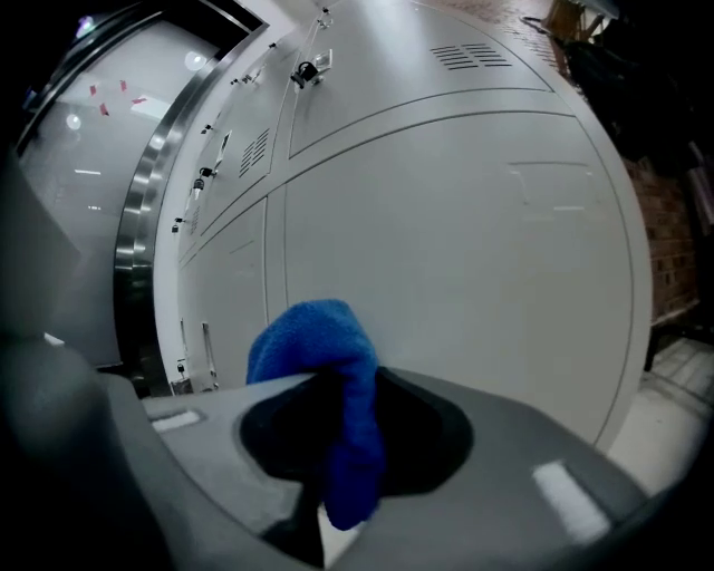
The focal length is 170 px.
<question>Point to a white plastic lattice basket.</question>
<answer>I can't answer that: there isn't a white plastic lattice basket in the photo.</answer>
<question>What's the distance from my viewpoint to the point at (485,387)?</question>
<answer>Maybe 7.5 centimetres.</answer>
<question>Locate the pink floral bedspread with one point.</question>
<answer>The camera can't see the pink floral bedspread from here.</answer>
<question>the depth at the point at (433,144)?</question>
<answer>The depth is 8.7 centimetres.</answer>
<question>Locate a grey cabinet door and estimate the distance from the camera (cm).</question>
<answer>(446,247), 8.7 centimetres</answer>
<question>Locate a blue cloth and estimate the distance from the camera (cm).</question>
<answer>(359,407), 9.1 centimetres</answer>
